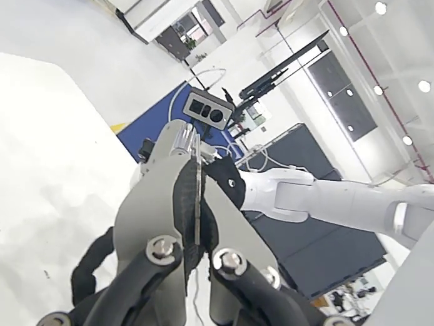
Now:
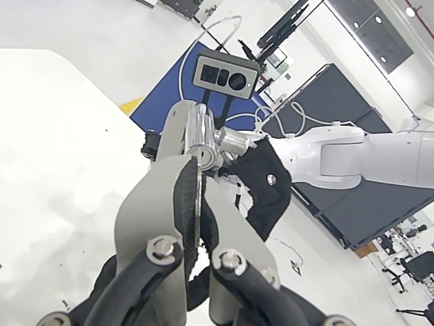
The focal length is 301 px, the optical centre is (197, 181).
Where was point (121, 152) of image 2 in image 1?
[106, 163]
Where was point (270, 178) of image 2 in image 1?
[231, 179]
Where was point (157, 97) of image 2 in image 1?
[142, 123]
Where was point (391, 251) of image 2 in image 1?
[341, 309]
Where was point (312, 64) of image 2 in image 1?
[286, 121]
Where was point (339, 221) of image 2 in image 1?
[295, 272]
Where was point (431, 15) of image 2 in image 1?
[396, 96]
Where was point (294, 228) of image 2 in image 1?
hidden
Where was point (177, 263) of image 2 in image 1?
on the gripper
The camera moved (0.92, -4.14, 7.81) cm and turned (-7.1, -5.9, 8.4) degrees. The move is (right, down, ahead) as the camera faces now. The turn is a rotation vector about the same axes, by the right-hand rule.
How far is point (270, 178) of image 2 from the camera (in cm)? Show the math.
Same point in image 1: (231, 179)
Lens distortion: small
Corrected for the turn = (231, 179) rotated by (7.1, 5.9, -8.4) degrees = (260, 134)
Shift in y = 134 − 178 = -44 px
Pixels from centre = 134 − 181 = -47 px
Depth = (focal length × move down − pixels from centre × move ahead) ÷ shift = (301 × (-4.14) − (-47) × 7.81) ÷ (-44) = (-1246.14 − (-367.07)) ÷ (-44) = -879.07 ÷ (-44) = 20.0 cm
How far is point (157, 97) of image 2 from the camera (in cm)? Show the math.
Same point in image 1: (142, 123)
Lens distortion: small
Corrected for the turn = (142, 123) rotated by (7.1, 5.9, -8.4) degrees = (162, 91)
Shift in y = 91 − 97 = -6 px, too small to triangulate
Depth by eye ≈ 122.2 cm
